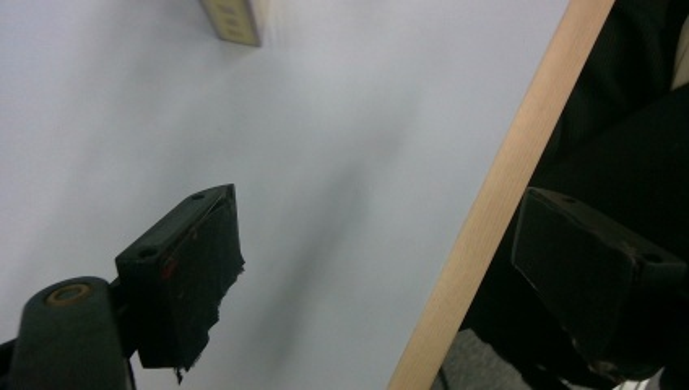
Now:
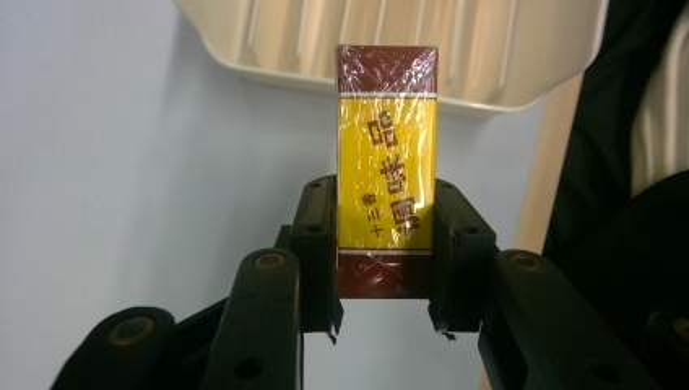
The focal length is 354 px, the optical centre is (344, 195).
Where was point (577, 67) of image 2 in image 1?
out of view
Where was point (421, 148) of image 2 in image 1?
moved
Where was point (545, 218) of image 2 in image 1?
[565, 80]
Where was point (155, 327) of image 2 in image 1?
on the gripper
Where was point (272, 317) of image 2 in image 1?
on the gripper
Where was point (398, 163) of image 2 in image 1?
moved
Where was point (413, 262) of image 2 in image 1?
moved
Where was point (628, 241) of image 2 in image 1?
[657, 139]
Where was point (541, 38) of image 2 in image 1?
out of view
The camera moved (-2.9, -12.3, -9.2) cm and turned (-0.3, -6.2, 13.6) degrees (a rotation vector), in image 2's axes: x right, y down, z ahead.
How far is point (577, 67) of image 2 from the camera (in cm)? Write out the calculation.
In image 1: out of view, so can't triangulate
Depth ≈ 19.6 cm
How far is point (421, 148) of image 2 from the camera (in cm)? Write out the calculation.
In image 1: it moved, so can't triangulate
Depth ≈ 8.8 cm
